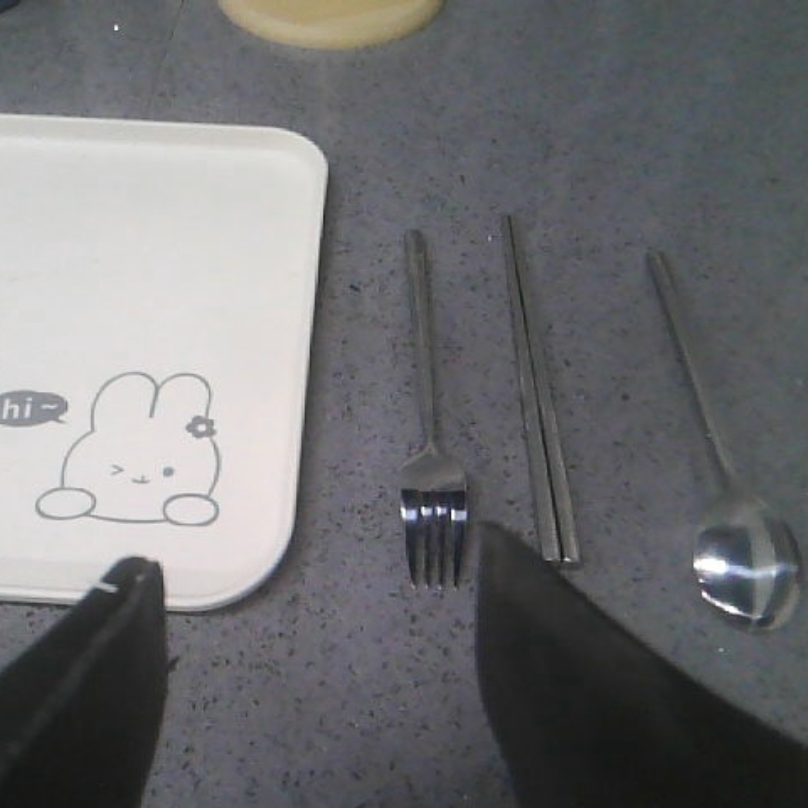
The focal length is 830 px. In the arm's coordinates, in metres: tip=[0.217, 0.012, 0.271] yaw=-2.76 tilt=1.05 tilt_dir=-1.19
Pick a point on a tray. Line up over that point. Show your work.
Tray: at (81, 404)
Spot straight below the gripper: below the picture
Gap right in the picture: about -0.098 m
Gap up in the picture: about 0.160 m
Picture right, in the arm's axes = (cos(yaw), sin(yaw)) = (cos(-2.76), sin(-2.76)) = (-0.928, -0.372)
Picture up, in the arm's axes = (-sin(yaw), cos(yaw)) = (0.372, -0.928)
Move = gap right * picture right + gap up * picture up = -0.098 * (-0.928, -0.372) + 0.160 * (0.372, -0.928) = (0.150, -0.112) m
Target = tip + move = (0.217, 0.012) + (0.150, -0.112) = (0.367, -0.100) m
Length of the move = sqrt(0.150^2 + (-0.112)^2) = 0.187 m
Lined up to begin with (within 0.02 m)? 0.187 >= 0.02, so no
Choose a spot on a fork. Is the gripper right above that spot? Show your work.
Fork: at (433, 478)
Spot straight below the gripper: below the picture
Gap right in the picture: about 0.041 m
Gap up in the picture: about 0.120 m
Picture right, in the arm's axes = (cos(yaw), sin(yaw)) = (cos(-2.76), sin(-2.76)) = (-0.928, -0.372)
Picture up, in the arm's axes = (-sin(yaw), cos(yaw)) = (0.372, -0.928)
Move = gap right * picture right + gap up * picture up = 0.041 * (-0.928, -0.372) + 0.120 * (0.372, -0.928) = (0.007, -0.127) m
Target = tip + move = (0.217, 0.012) + (0.007, -0.127) = (0.224, -0.115) m
Length of the move = sqrt(0.007^2 + (-0.127)^2) = 0.127 m
Lined up (within 0.02 m)? 0.127 >= 0.02, so no
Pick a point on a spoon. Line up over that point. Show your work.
Spoon: at (746, 564)
Spot straight below the gripper: below the picture
Gap right in the picture: about 0.145 m
Gap up in the picture: about 0.085 m
Picture right, in the arm's axes = (cos(yaw), sin(yaw)) = (cos(-2.76), sin(-2.76)) = (-0.928, -0.372)
Picture up, in the arm's axes = (-sin(yaw), cos(yaw)) = (0.372, -0.928)
Move = gap right * picture right + gap up * picture up = 0.145 * (-0.928, -0.372) + 0.085 * (0.372, -0.928) = (-0.103, -0.133) m
Target = tip + move = (0.217, 0.012) + (-0.103, -0.133) = (0.114, -0.121) m
Length of the move = sqrt((-0.103)^2 + (-0.133)^2) = 0.168 m
Lined up to begin with (within 0.02 m)? 0.168 >= 0.02, so no
